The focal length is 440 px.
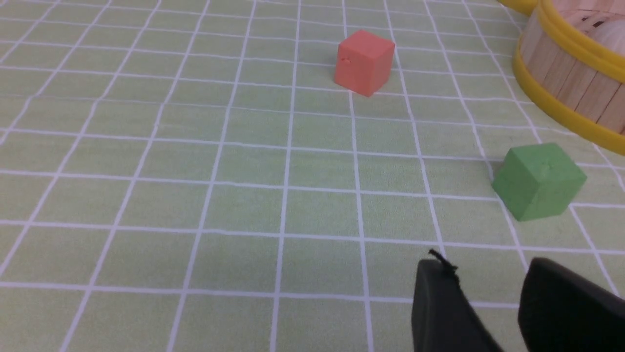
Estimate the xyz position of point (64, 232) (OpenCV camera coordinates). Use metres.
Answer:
(-0.140, 0.028, 0.248)

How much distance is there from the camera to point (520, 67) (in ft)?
1.316

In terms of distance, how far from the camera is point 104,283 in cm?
22.8

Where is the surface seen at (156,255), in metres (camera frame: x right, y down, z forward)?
(-0.087, 0.041, 0.243)

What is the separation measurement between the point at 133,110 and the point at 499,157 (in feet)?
0.901

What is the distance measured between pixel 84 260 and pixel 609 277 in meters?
0.296

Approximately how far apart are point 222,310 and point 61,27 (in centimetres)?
34.2

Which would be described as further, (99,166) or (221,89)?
(221,89)

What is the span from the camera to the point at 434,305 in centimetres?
9.3

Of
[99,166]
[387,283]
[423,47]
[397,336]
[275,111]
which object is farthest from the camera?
[423,47]

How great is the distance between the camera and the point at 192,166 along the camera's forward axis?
0.966 ft

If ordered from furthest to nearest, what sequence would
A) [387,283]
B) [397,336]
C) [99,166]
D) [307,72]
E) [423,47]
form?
[423,47] > [307,72] > [99,166] > [387,283] > [397,336]

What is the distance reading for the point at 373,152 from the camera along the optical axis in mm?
320

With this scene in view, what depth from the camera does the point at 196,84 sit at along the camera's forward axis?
0.364 metres

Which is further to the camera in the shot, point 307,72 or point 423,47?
point 423,47

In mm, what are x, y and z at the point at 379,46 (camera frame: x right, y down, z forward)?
(52, -110, 358)

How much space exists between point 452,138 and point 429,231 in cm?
10.0

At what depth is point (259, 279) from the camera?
0.779ft

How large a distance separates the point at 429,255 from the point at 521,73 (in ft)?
0.763

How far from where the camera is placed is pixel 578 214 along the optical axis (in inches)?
11.54

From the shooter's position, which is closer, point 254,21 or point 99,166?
point 99,166

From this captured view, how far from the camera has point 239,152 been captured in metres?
0.308

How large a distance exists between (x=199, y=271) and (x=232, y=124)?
128mm
